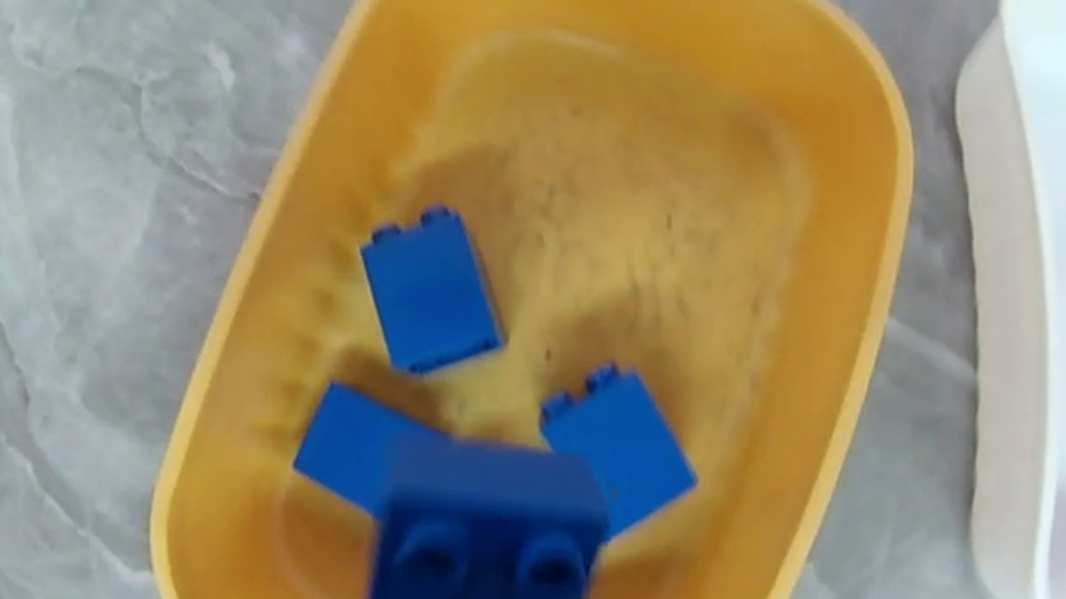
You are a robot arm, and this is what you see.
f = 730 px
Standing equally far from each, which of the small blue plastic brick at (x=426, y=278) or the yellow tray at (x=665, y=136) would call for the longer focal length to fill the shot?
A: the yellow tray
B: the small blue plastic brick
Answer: B: the small blue plastic brick
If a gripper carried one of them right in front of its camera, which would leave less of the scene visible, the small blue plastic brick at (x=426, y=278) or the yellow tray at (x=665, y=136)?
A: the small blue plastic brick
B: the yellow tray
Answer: B: the yellow tray
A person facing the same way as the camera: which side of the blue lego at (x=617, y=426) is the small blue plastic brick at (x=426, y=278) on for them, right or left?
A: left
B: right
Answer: A: left
